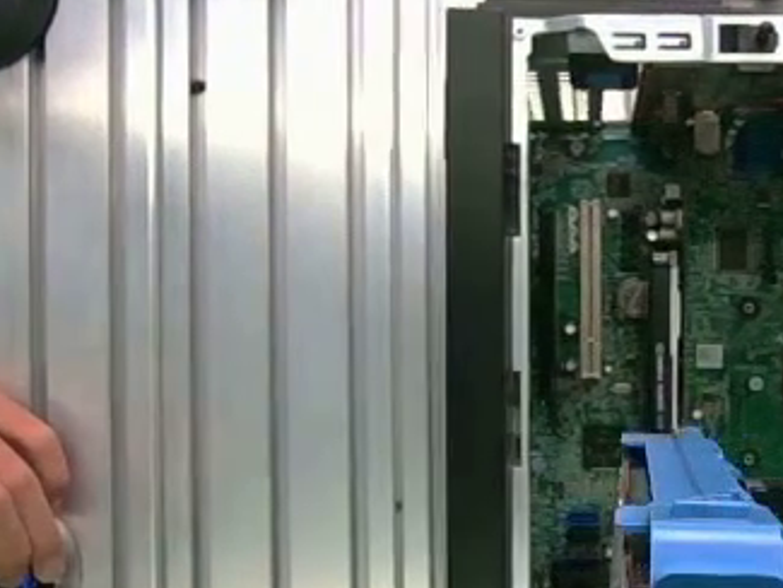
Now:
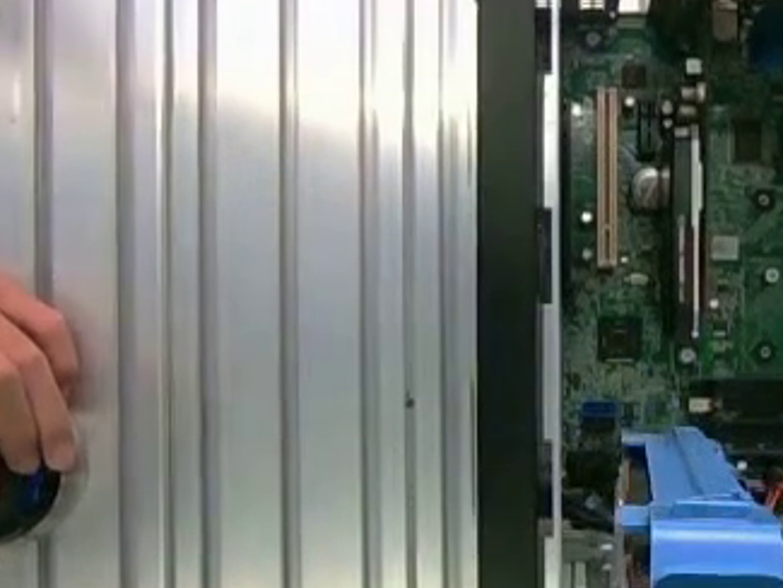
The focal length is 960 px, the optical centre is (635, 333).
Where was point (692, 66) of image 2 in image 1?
[672, 191]
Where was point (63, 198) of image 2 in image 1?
[58, 305]
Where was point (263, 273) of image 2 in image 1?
[253, 378]
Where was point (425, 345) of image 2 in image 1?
[412, 449]
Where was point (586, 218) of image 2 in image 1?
[570, 329]
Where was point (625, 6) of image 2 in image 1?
[609, 116]
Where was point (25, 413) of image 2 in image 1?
[17, 530]
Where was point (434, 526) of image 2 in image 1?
out of view
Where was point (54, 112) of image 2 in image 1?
[48, 219]
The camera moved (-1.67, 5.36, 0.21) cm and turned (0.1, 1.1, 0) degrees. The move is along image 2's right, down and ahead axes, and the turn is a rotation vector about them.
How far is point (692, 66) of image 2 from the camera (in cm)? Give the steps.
Same point in image 1: (672, 191)
Lens distortion: small
Without the rotation = (672, 191) rotated by (-0.1, -1.1, 0) degrees = (654, 193)
Disparity in y = 193 - 66 = 127 px
Pixels from centre = 193 - 333 = -140 px
Depth = (focal length * move down - pixels from centre * move ahead) / disparity = (960 * 5.36 - (-140) * 0.21) / 127 = (5145.6 - (-29.4)) / 127 = 5175 / 127 = 40.7 cm
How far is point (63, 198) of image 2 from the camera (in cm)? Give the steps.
Same point in image 1: (58, 305)
Lens distortion: small
Without the rotation = (58, 305) rotated by (-0.1, -1.1, 0) degrees = (33, 306)
Disparity in y = 306 - 198 = 108 px
Pixels from centre = 306 - 333 = -27 px
Depth = (focal length * move down - pixels from centre * move ahead) / disparity = (960 * 5.36 - (-27) * 0.21) / 108 = (5145.6 - (-5.67)) / 108 = 5151.27 / 108 = 47.7 cm
